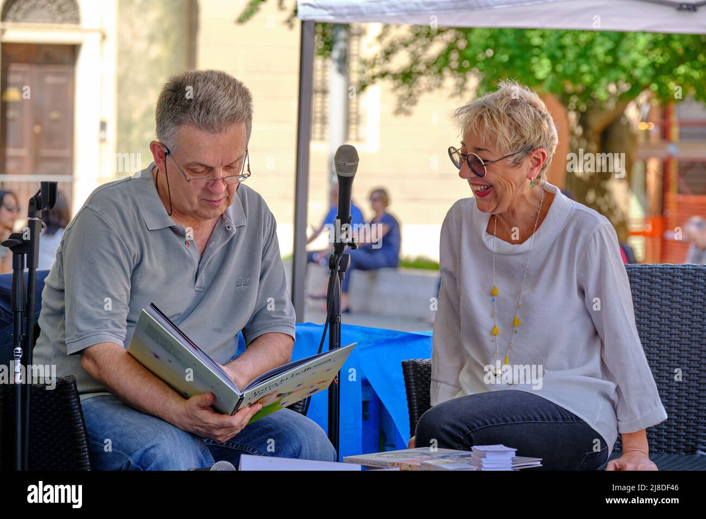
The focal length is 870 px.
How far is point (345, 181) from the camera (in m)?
2.64
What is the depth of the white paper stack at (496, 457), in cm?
197.8
